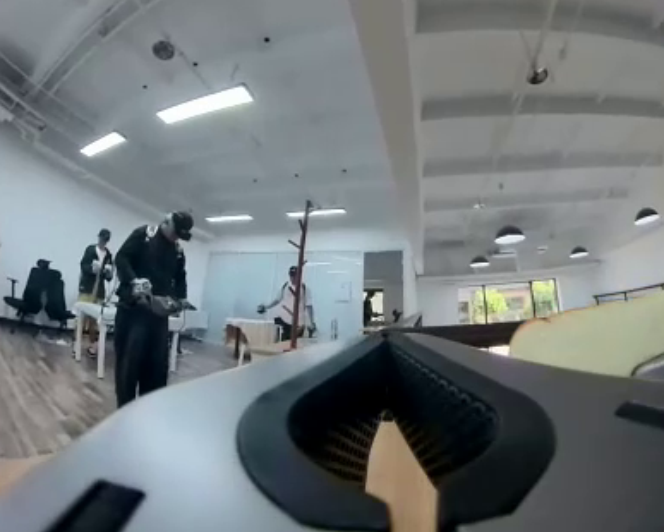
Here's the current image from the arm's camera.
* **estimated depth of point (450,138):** 340.8 cm
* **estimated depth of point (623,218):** 408.8 cm
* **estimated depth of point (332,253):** 582.0 cm
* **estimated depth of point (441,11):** 154.9 cm
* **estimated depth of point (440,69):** 229.0 cm
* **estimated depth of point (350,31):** 195.5 cm
